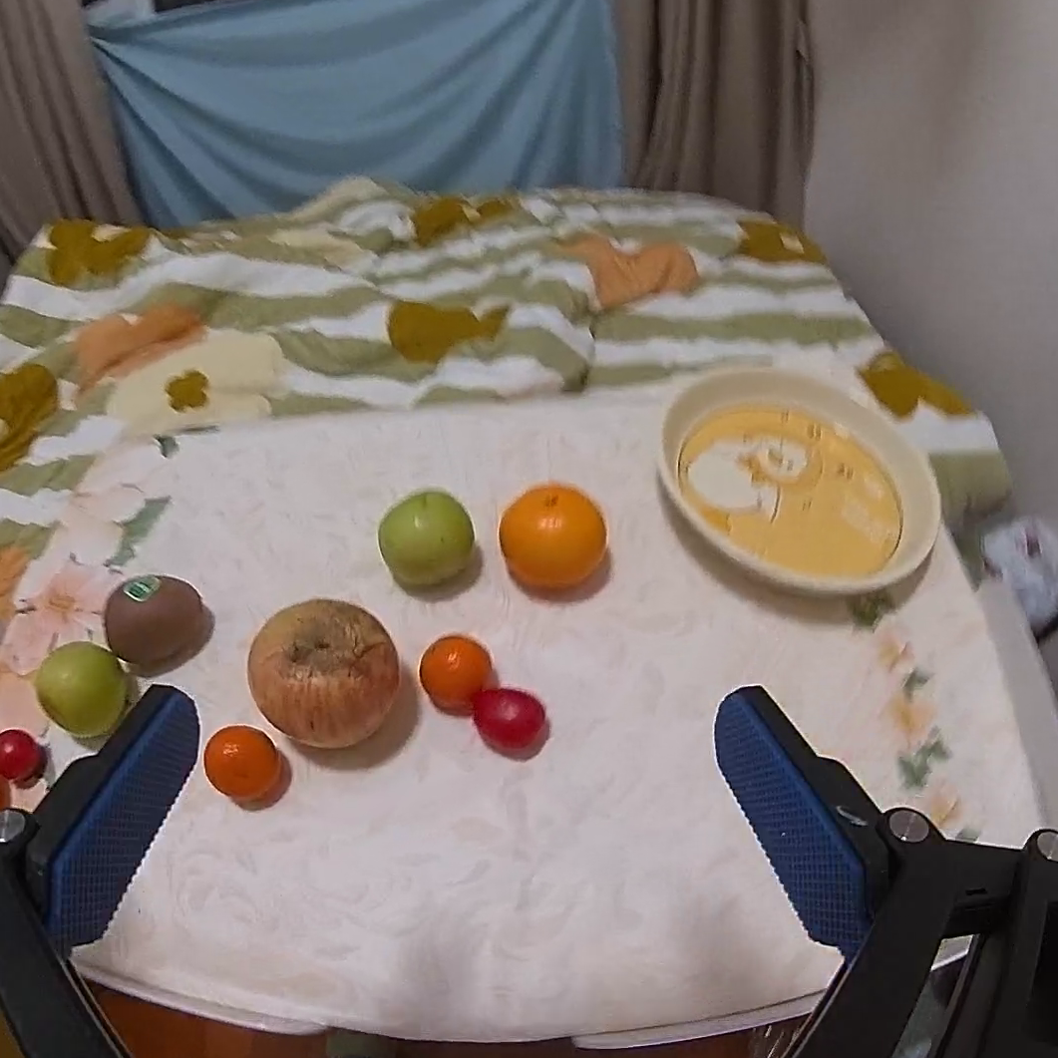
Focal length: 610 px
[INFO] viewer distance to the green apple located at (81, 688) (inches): 10.9
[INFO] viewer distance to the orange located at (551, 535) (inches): 12.1
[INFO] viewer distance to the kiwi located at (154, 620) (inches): 12.3
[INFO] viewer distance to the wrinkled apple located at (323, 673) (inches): 10.0
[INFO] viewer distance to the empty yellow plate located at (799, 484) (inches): 14.0
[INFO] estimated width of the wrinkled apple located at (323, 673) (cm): 7.0
